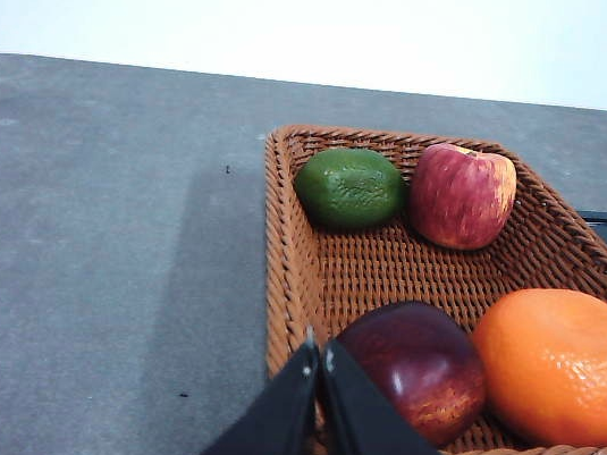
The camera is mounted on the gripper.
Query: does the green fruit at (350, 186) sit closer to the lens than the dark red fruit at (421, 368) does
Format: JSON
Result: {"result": false}
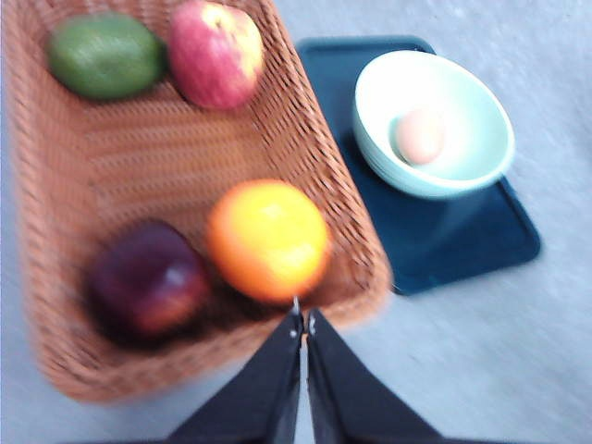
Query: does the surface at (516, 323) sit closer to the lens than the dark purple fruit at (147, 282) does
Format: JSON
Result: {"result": false}
